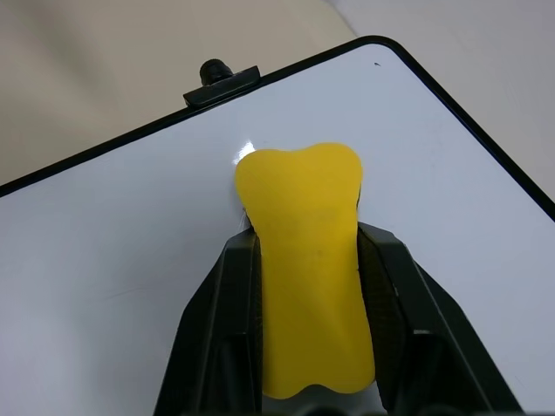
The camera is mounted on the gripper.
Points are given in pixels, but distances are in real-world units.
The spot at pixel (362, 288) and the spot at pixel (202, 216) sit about 5.2 cm from each other.
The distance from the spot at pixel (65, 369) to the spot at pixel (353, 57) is 13.8 cm.
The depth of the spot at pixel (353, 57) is 13.0 cm.
